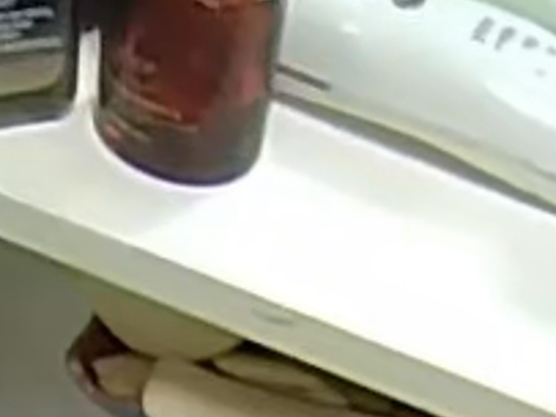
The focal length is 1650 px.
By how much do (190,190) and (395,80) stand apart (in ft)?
0.200

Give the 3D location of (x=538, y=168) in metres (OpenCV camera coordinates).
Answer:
(0.065, -0.010, 0.425)

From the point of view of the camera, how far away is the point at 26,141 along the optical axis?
426 millimetres

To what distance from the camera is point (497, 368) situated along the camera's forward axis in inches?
15.42

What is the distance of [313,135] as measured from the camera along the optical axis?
43.7 cm

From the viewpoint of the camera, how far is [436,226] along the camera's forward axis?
1.382ft

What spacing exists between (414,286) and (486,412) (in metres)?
0.036

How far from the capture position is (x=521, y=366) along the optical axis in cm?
39.3

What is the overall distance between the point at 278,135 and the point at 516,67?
2.47 inches

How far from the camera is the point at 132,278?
40.7cm

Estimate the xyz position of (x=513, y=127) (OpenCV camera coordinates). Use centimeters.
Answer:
(5.8, -2.0, 42.2)

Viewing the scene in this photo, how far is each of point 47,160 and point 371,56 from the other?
0.286 ft

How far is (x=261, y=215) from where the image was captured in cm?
41.5

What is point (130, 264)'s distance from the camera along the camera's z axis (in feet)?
1.333

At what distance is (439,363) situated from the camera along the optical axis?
1.286 feet

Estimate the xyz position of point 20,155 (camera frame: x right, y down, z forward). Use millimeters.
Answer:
(-66, -14, 423)
